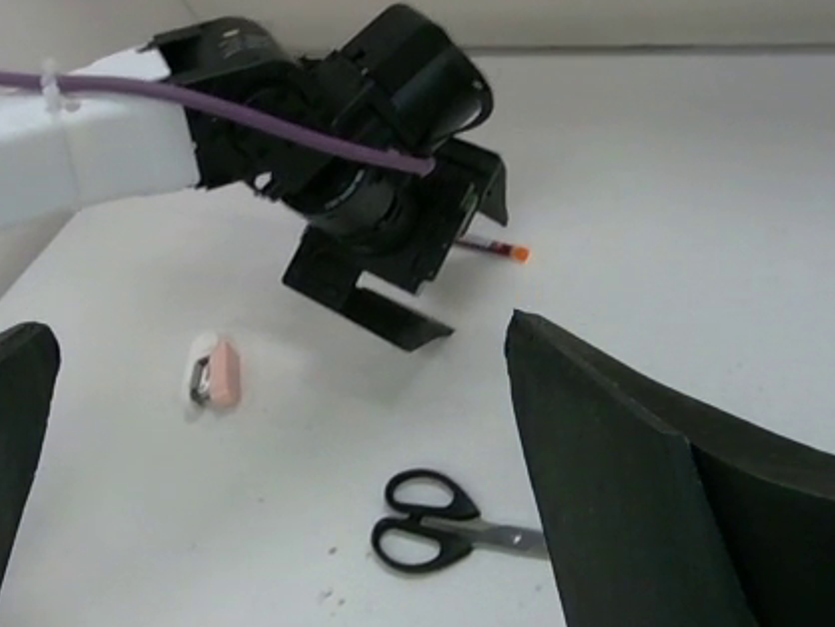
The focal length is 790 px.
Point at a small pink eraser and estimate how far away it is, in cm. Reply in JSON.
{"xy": [226, 366], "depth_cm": 61.6}
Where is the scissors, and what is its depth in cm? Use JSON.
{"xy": [456, 528], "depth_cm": 46.5}
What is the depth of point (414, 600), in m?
0.452
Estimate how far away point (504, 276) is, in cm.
58.5
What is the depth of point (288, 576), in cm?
49.5
